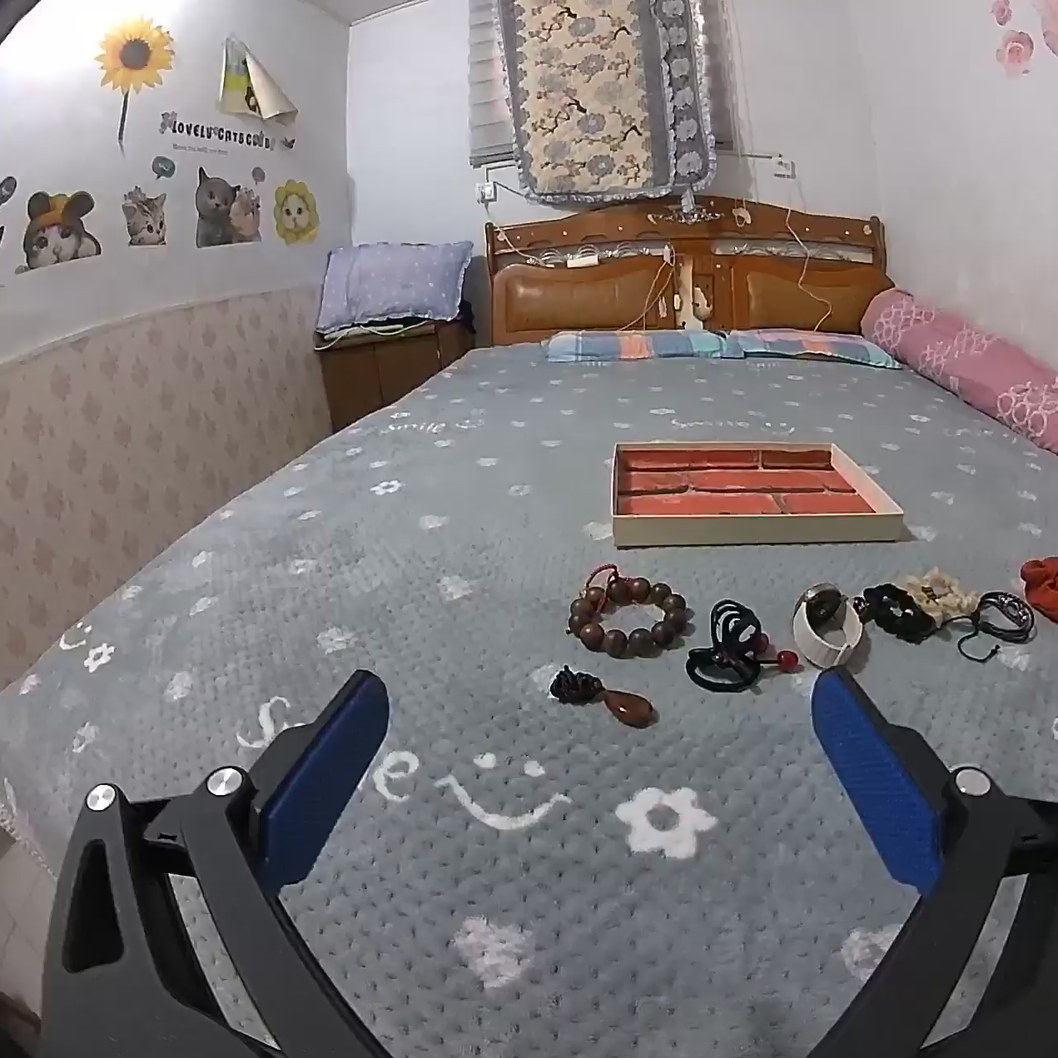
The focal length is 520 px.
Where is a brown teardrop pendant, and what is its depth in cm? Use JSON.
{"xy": [631, 712], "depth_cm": 32.7}
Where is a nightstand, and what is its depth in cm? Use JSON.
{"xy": [372, 370], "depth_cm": 195.0}
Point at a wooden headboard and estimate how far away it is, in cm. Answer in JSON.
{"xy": [732, 268], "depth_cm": 193.5}
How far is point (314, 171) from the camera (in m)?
1.64
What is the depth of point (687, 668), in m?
0.37
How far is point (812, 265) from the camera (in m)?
1.89
